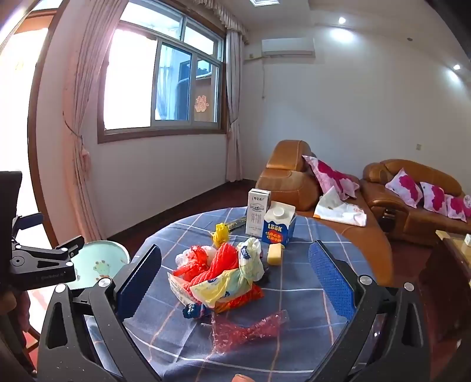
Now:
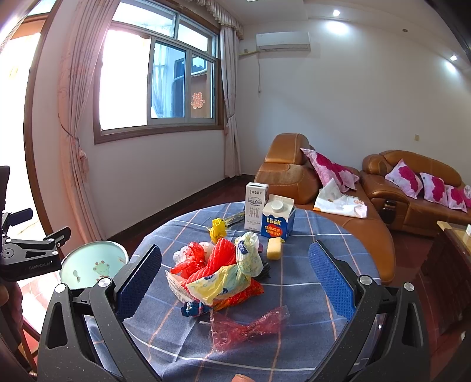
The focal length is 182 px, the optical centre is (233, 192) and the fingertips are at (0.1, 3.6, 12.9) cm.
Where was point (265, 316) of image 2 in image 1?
[265, 320]
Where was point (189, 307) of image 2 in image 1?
[191, 309]
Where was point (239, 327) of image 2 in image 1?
[239, 329]
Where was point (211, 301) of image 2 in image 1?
[213, 304]
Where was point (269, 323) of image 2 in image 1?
[269, 327]
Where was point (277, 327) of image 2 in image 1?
[276, 331]
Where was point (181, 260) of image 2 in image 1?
[183, 263]
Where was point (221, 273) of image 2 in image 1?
[224, 277]
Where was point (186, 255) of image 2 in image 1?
[188, 258]
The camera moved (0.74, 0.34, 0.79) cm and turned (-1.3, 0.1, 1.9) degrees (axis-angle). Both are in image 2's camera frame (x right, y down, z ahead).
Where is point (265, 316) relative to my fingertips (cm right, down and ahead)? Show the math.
Same point in image 1: (265, 320)
Lens distortion: too large to triangulate
Depth ~ 20.5 cm
Right of the camera ~ 4.5 cm
Down from the camera ~ 17.1 cm
Offset = (right, down, depth) - fingertips = (4.5, 17.1, 20.5) - (0.1, 3.6, 12.9) = (4.4, 13.5, 7.6) cm
Between the fingers? no
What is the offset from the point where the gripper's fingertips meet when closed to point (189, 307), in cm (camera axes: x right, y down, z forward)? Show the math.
Same point in image 1: (191, 309)
Lens distortion: too large to triangulate
Depth ~ 22.7 cm
Right of the camera ~ -6.5 cm
Down from the camera ~ 17.2 cm
Offset = (right, down, depth) - fingertips = (-6.5, 17.2, 22.7) - (0.1, 3.6, 12.9) = (-6.6, 13.6, 9.8) cm
Between the fingers? no
